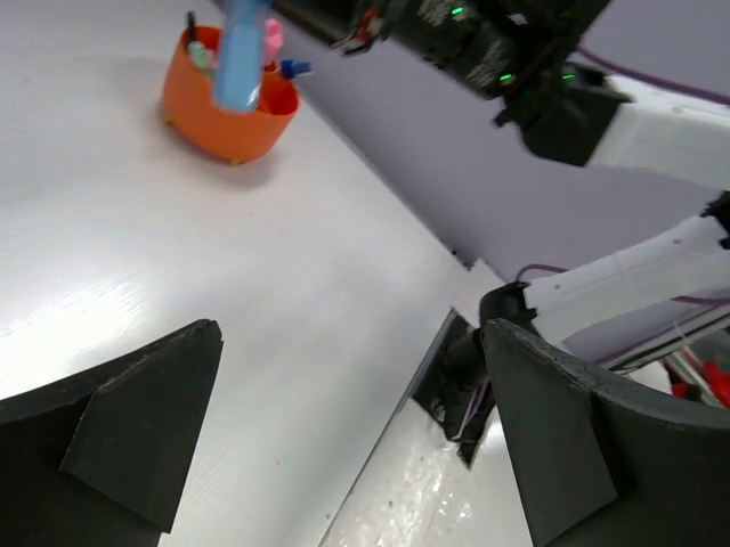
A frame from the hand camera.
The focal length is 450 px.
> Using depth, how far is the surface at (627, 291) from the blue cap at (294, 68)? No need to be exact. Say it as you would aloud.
Eighteen inches.
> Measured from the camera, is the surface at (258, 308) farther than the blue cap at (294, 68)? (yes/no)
No.
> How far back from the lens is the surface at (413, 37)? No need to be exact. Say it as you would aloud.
Twelve inches.
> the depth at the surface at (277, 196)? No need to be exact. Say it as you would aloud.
Twenty-three inches.
